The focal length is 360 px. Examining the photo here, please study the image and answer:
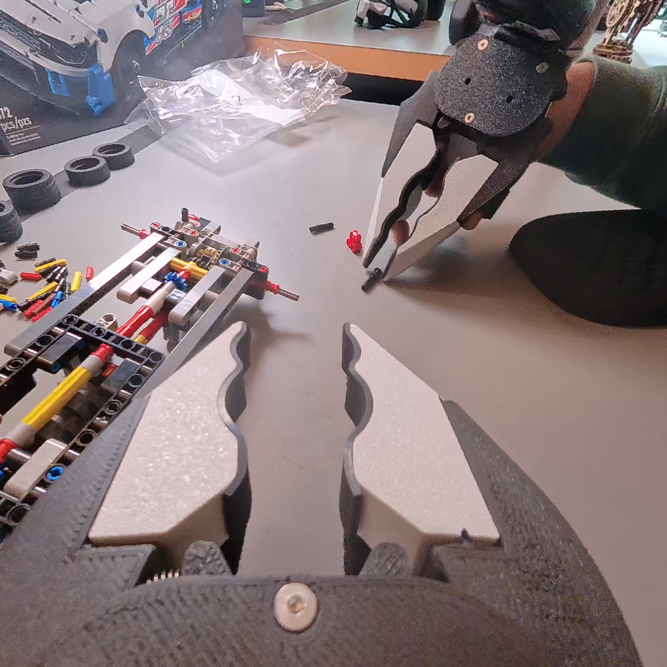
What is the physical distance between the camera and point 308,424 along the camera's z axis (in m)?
0.202

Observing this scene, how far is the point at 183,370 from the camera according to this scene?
0.329 feet

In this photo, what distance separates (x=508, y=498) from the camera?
0.071 meters

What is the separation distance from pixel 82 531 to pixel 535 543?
7.9cm

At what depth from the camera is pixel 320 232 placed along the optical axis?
0.342 meters

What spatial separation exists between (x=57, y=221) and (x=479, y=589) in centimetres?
41.8

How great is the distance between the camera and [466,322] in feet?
0.897

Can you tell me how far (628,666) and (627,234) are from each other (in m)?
0.368

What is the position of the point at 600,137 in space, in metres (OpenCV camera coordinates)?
(0.189, -0.139, 0.293)

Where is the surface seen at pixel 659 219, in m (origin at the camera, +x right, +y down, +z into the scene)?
(0.277, -0.095, 0.351)

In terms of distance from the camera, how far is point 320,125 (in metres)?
0.537

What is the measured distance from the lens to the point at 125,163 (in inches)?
16.08

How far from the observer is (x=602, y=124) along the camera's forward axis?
0.947 feet

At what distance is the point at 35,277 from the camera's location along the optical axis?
26.4 centimetres

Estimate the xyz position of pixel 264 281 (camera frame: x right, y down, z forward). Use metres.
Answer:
(-0.048, -0.034, 0.243)

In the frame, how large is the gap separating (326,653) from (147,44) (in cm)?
65.5

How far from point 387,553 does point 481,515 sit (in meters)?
0.020
